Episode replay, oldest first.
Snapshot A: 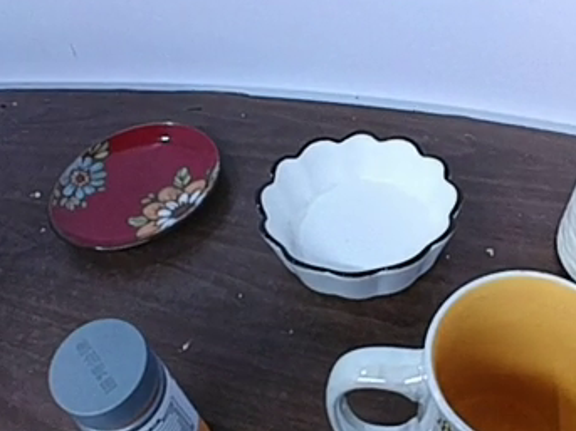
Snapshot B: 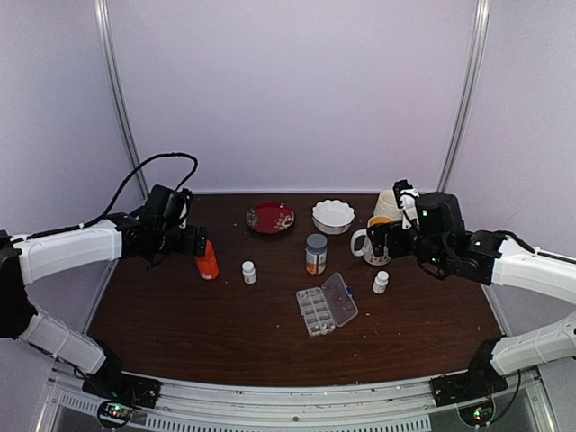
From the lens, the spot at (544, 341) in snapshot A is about 0.249 m away.
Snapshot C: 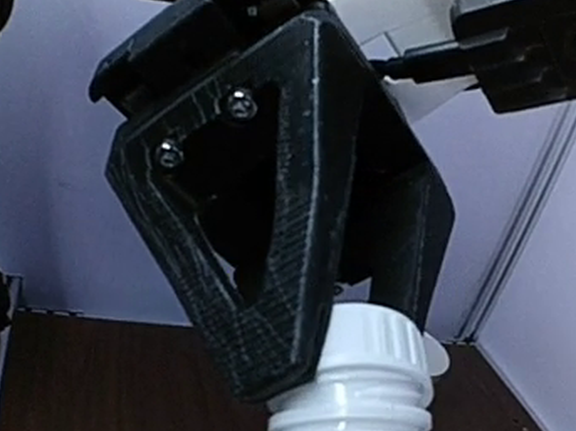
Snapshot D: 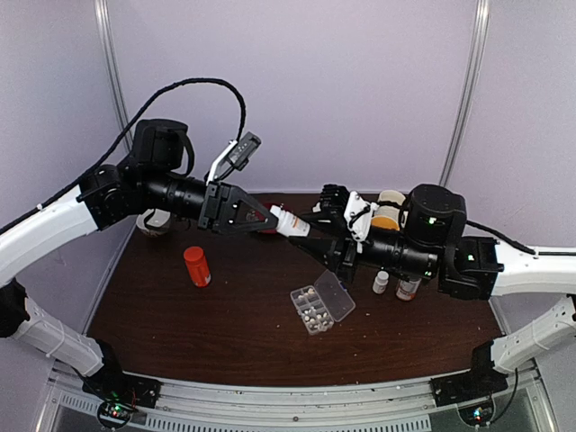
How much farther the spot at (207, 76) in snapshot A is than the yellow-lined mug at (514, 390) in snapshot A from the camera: 0.341 m.
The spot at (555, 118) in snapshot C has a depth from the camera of 0.811 m.
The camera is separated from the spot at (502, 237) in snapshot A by 0.402 m.
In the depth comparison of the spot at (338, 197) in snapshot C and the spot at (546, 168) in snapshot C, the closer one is the spot at (338, 197) in snapshot C.
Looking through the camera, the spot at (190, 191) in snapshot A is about 0.471 m away.
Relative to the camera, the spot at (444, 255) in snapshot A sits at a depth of 0.397 m.
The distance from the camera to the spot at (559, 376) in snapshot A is 0.256 m.
